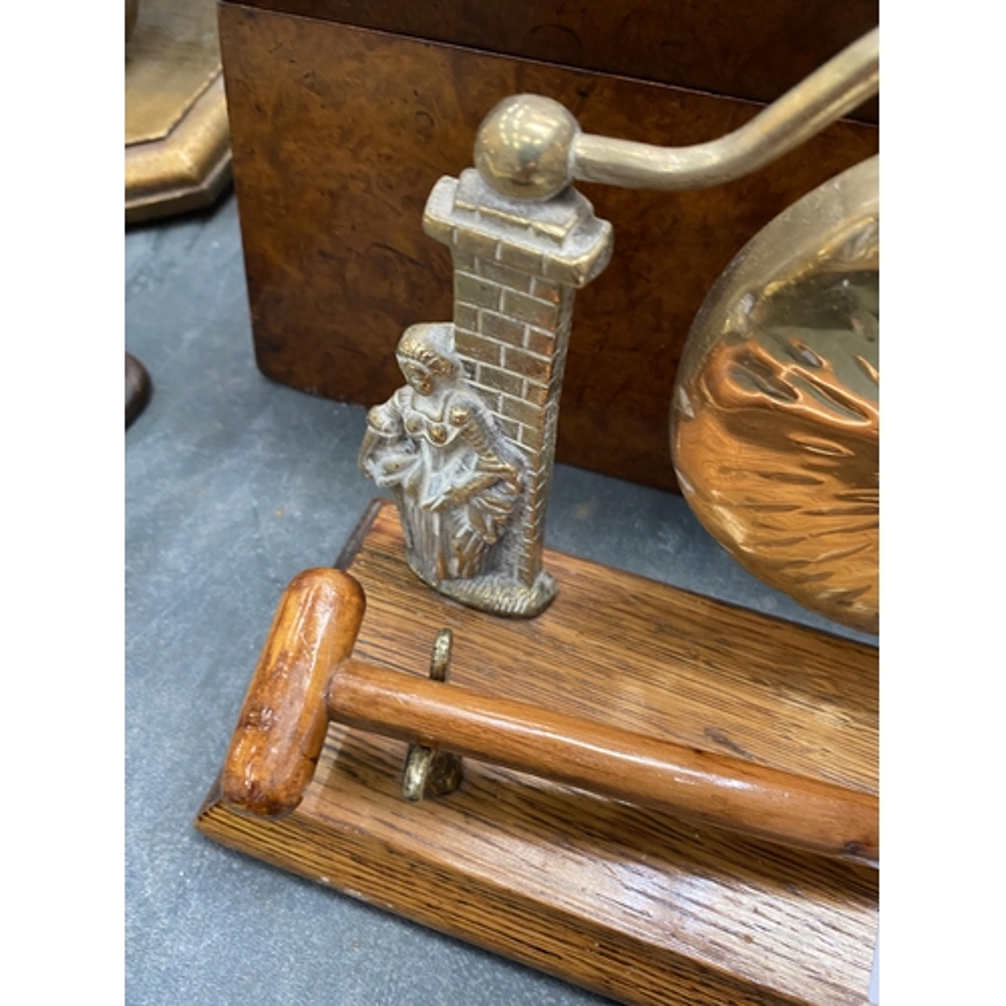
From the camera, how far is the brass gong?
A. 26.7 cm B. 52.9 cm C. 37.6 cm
C
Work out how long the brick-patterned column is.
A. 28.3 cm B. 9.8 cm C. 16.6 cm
B
